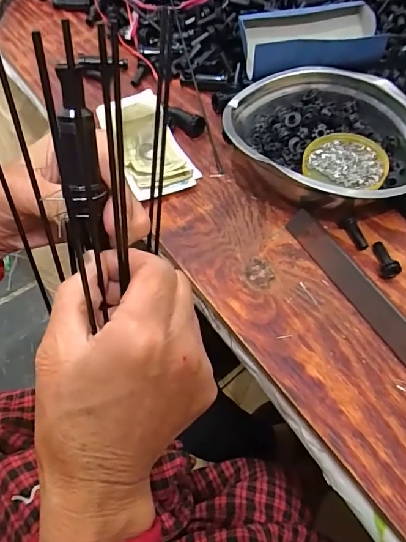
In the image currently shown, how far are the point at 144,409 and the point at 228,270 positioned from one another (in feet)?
0.79

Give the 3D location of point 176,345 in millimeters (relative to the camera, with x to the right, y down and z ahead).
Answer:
(-12, 34, 195)

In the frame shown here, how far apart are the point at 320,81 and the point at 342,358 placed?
0.33 m

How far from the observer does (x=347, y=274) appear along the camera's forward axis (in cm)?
40.3

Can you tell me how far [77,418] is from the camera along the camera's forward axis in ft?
0.60

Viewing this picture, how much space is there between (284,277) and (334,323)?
0.210 ft

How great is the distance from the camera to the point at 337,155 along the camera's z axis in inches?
17.87

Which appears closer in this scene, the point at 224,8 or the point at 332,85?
the point at 332,85

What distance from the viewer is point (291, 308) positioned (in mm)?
390

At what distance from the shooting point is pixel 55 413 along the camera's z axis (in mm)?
188

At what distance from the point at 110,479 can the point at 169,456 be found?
30.6 centimetres

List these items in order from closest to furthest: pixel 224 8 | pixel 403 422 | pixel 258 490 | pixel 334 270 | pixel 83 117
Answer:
pixel 83 117
pixel 403 422
pixel 334 270
pixel 258 490
pixel 224 8

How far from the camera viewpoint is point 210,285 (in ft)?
1.32

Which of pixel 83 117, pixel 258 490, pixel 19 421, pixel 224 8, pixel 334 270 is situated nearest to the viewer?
pixel 83 117

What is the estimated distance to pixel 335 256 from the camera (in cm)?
41.2

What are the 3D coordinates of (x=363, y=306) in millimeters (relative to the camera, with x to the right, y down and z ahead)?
(148, 33, 389)

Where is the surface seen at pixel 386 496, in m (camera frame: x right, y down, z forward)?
(0.134, 0.164, 0.307)

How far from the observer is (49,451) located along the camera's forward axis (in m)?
0.18

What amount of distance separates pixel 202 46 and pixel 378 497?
1.929 ft

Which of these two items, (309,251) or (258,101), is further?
(258,101)

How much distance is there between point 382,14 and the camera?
58.5 cm

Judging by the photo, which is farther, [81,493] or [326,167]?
[326,167]

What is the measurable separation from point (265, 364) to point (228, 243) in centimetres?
13.2
